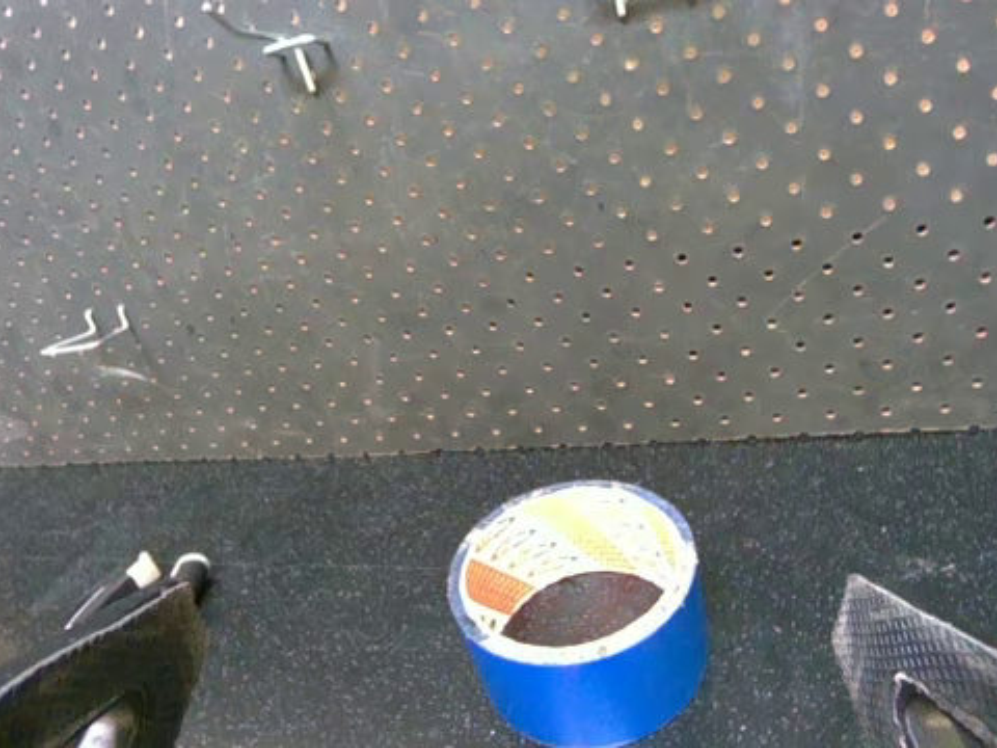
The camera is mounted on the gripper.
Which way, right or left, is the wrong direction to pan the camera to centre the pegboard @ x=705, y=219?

left

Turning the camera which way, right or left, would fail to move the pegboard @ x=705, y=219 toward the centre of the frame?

left

